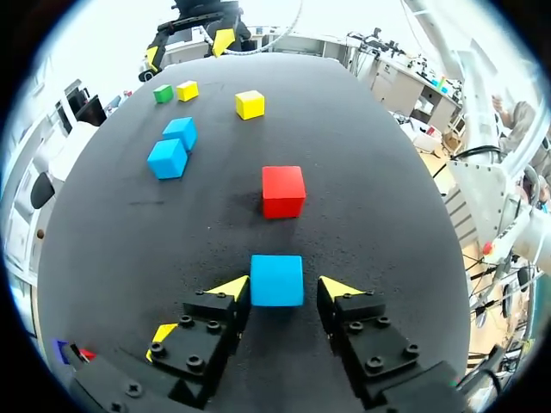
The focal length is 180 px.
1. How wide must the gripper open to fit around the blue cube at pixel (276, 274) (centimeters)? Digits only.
2.9
